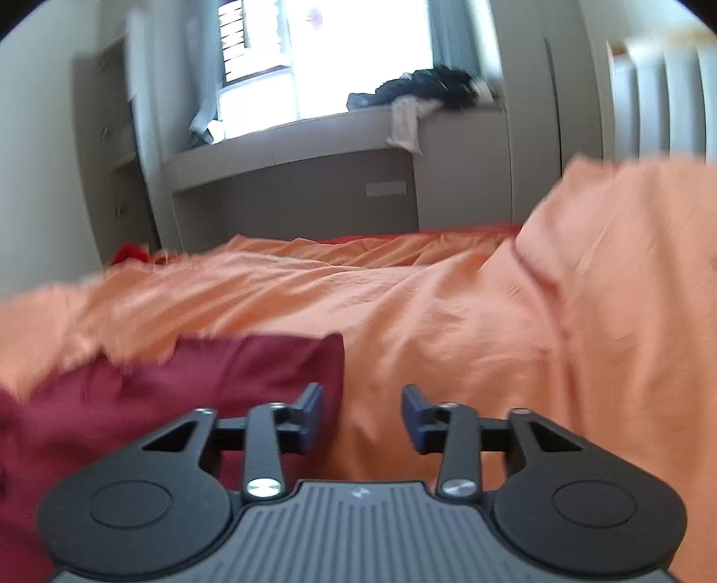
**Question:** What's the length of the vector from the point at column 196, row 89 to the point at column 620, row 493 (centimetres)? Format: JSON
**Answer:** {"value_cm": 263.3}

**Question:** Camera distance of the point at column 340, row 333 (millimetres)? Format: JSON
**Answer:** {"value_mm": 222}

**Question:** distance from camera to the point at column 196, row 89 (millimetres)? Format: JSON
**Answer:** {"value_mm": 1715}

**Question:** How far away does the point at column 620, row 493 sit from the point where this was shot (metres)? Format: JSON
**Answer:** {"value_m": 0.047}

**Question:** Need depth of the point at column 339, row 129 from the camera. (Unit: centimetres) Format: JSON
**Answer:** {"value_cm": 142.9}

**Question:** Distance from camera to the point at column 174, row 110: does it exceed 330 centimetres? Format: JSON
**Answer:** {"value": false}

